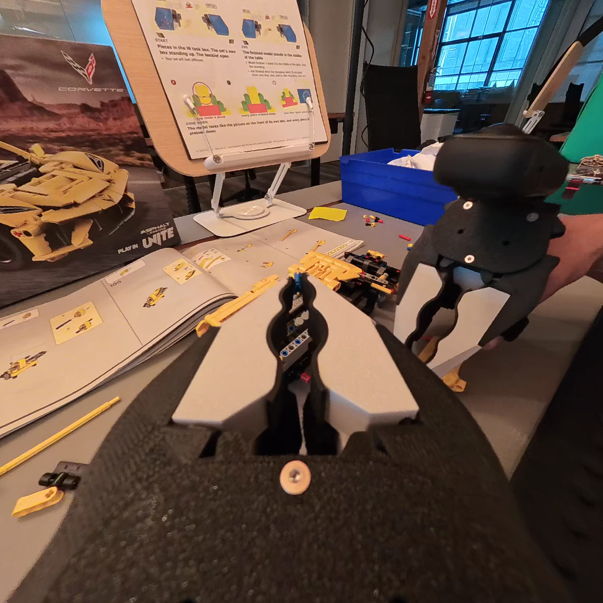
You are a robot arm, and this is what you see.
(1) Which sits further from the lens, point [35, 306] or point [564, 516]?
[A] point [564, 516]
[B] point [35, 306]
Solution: B
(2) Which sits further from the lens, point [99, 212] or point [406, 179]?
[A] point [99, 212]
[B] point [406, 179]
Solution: B
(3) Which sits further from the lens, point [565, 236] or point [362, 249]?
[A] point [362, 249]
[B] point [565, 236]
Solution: A
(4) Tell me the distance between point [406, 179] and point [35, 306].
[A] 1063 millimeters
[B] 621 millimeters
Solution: B
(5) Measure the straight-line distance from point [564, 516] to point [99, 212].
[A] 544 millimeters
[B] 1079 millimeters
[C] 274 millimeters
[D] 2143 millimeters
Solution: A
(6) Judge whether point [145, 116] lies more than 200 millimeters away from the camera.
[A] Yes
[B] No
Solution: A
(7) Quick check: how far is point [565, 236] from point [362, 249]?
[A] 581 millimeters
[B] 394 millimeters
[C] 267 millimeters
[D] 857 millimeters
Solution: C
